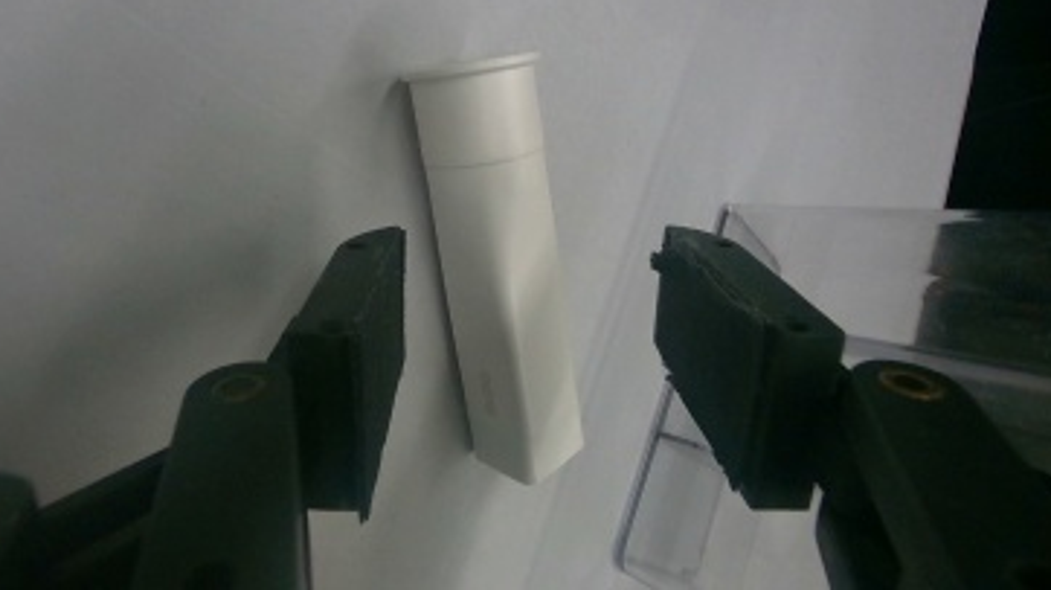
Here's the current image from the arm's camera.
Is the white tube at (495, 254)'s width under 0.01 meters? Return a boolean.
False
